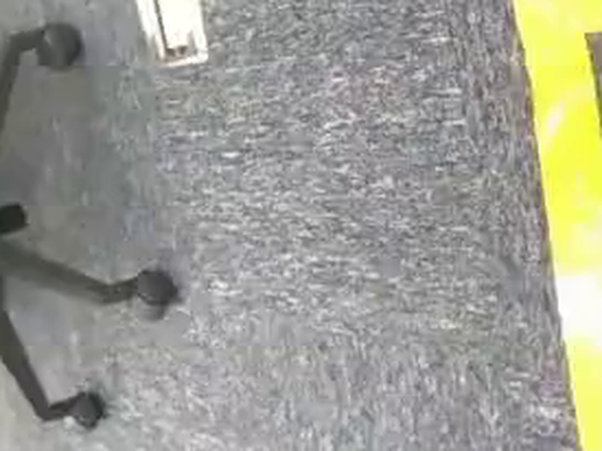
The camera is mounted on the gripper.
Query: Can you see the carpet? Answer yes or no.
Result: Yes.
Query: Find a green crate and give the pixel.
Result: I can't spot any green crate.
